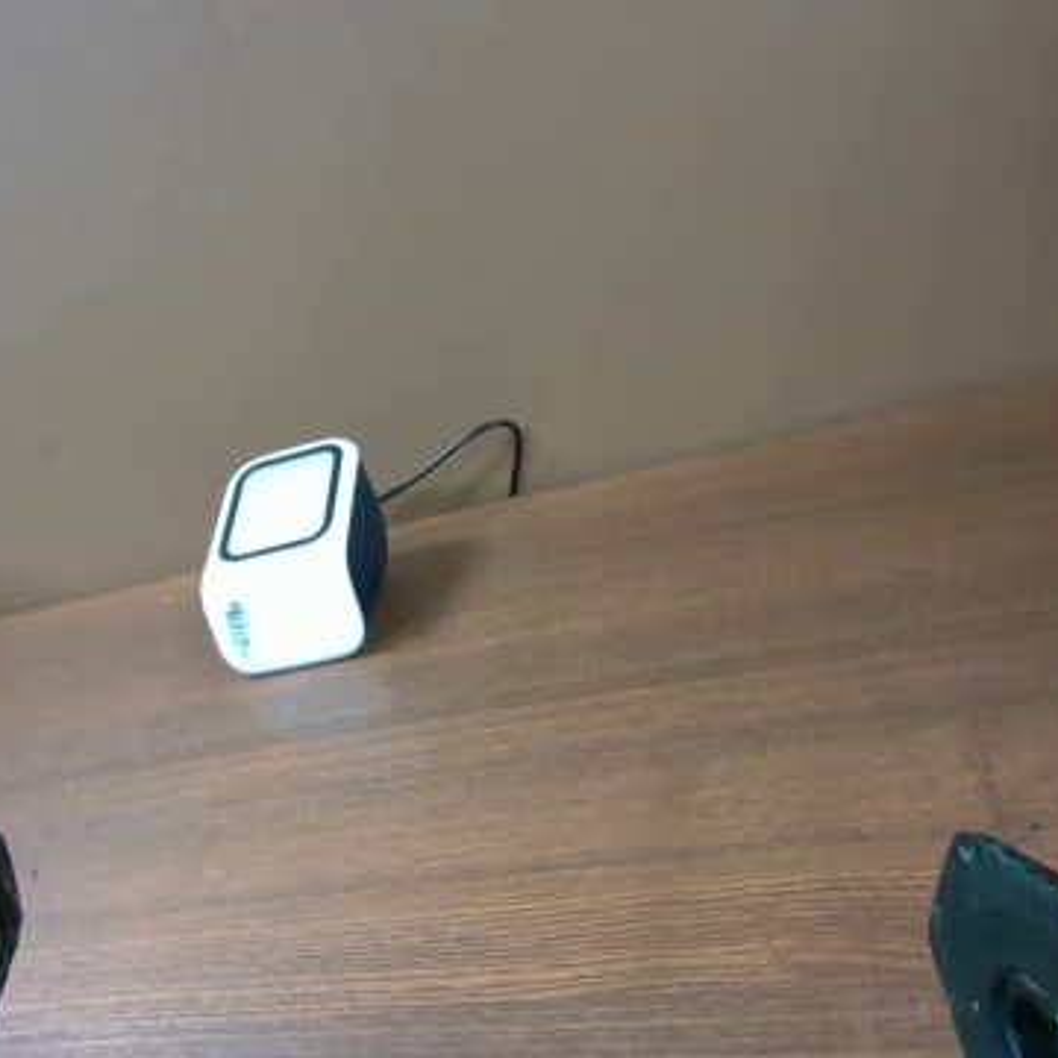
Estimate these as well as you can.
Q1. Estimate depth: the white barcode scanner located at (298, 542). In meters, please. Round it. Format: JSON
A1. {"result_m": 0.52}

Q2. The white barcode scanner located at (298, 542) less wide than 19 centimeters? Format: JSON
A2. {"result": true}

